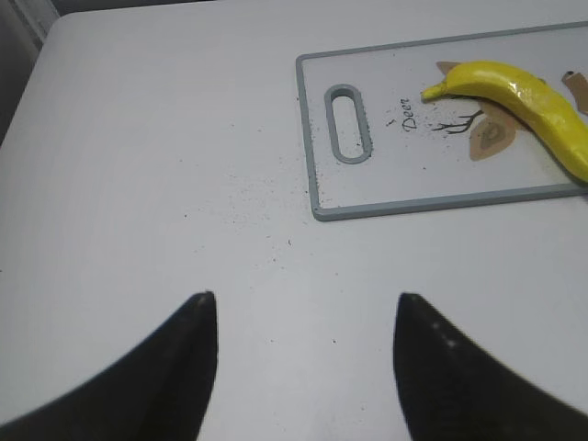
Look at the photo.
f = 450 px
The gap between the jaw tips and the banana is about four hundred nine millimetres.
